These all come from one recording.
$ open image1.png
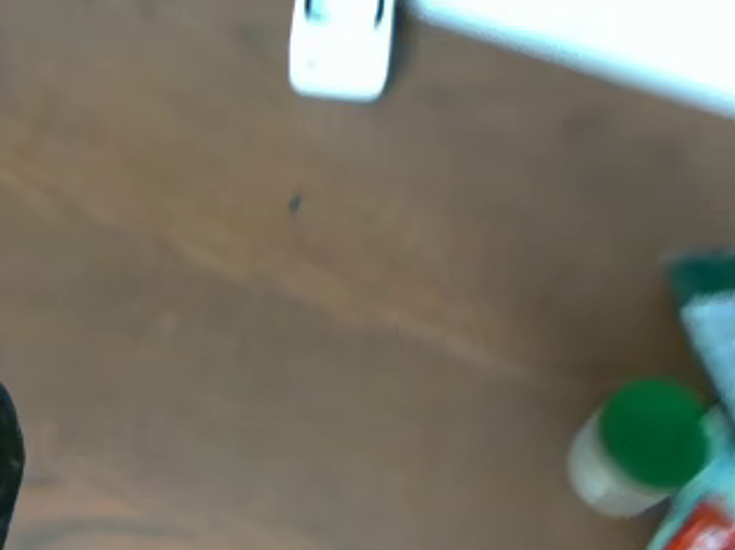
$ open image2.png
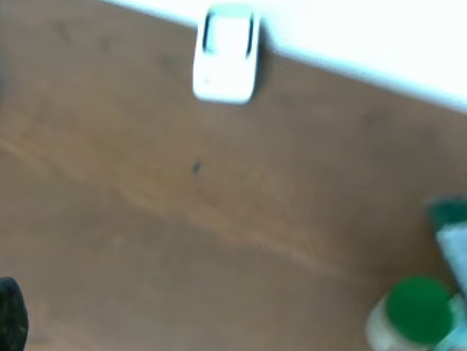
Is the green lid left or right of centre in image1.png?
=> right
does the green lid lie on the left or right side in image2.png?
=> right
